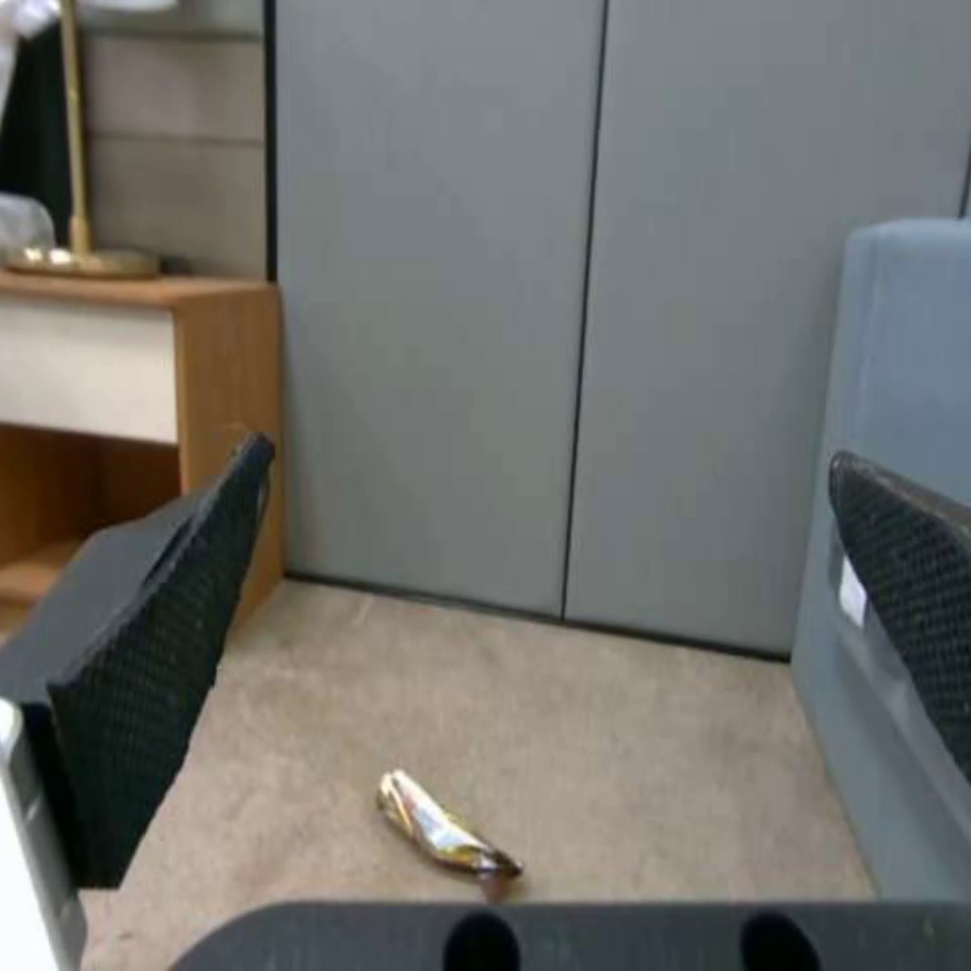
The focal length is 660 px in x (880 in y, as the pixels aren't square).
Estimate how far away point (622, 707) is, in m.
1.000
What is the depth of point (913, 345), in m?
0.856
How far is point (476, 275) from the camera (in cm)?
111.0
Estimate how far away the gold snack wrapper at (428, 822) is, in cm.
69.7
